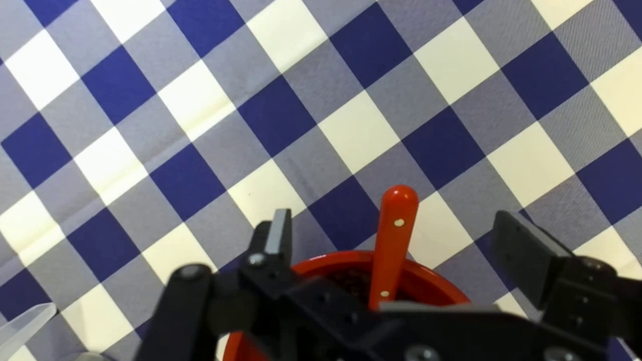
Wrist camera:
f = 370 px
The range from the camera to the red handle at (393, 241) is 17.9 centimetres.
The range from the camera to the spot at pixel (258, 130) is 26.2 centimetres.
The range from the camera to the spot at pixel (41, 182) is 27.8 centimetres.
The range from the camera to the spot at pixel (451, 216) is 25.6 centimetres.
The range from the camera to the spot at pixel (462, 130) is 25.2 centimetres.
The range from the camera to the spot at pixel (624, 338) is 11.7 centimetres.
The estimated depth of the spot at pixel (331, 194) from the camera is 26.1 centimetres.
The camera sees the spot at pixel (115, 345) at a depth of 28.3 centimetres.
